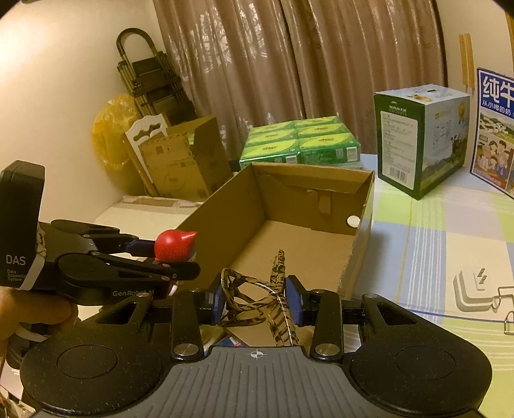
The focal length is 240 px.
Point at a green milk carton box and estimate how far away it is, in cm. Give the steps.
Position in the image: (284, 151)
Edge pixels: (240, 156), (300, 150)
Size in the image = sqrt((300 - 240)**2 + (156 - 150)**2) = 60 px
True size ~ 13.2 cm
Distance from the camera = focal length * true size / size in the image = 240 * 13.2 / 60 = 52.8 cm
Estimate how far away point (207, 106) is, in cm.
170.8
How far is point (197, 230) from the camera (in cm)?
33.3
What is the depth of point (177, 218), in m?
1.118
